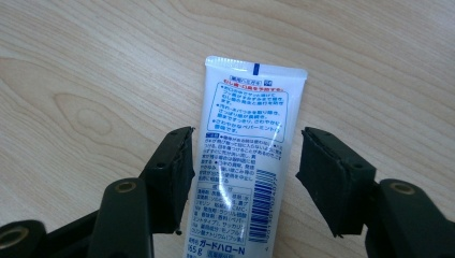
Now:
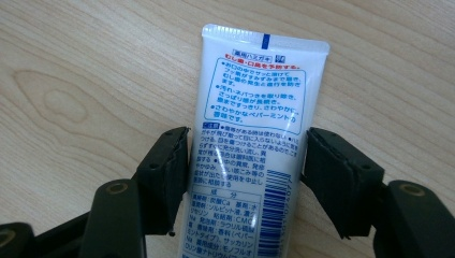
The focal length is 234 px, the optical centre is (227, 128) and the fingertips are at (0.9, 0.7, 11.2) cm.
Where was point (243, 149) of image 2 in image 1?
[238, 153]
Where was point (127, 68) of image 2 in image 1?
[144, 91]
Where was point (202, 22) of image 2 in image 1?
[205, 54]
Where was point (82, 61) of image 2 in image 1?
[108, 86]
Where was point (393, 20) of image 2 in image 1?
[359, 52]
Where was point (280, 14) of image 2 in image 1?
[268, 47]
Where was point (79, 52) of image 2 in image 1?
[107, 78]
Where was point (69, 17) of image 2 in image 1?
[99, 51]
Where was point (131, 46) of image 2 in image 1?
[148, 74]
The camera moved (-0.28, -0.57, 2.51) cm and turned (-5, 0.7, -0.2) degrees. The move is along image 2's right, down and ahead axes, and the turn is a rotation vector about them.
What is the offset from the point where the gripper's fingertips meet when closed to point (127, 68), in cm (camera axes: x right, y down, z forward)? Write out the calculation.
In image 1: (144, 91)
Lens distortion: small, but there's too little parallax to triangulate reliably
Estimated depth ~ 11.8 cm
Right of the camera = (x - centre x) * depth / focal length = (127 - 227) * 11.8 / 234 = -5.0 cm
Down from the camera = (y - centre y) * depth / focal length = (68 - 128) * 11.8 / 234 = -3.0 cm
From the fingertips = (right, down, depth) - fingertips = (-5.0, -3.0, 11.8) - (0.9, 0.7, 11.2) = (-5.9, -3.7, 0.6) cm
Between the fingers? no
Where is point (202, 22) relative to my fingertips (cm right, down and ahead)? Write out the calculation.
In image 1: (205, 54)
Lens distortion: small
Without the rotation = (205, 54) rotated by (5, -0.7, 0.2) degrees = (202, 31)
Disparity in y = 31 - 22 = 9 px, too small to triangulate
Estimated depth ~ 12.0 cm
Right of the camera = (x - centre x) * depth / focal length = (202 - 227) * 12.0 / 234 = -1.3 cm
Down from the camera = (y - centre y) * depth / focal length = (22 - 128) * 12.0 / 234 = -5.4 cm
From the fingertips = (right, down, depth) - fingertips = (-1.3, -5.4, 12.0) - (0.9, 0.7, 11.2) = (-2.2, -6.1, 0.8) cm
Between the fingers? no
